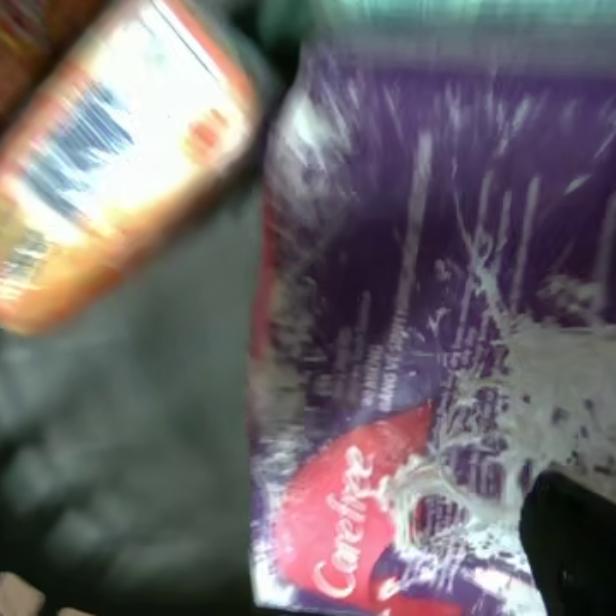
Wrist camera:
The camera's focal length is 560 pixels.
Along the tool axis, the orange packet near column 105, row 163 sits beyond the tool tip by 3.4 cm.
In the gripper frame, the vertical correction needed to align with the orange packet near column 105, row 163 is 5.1 cm up.
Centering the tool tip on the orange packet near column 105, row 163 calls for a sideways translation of 2.7 cm to the left.
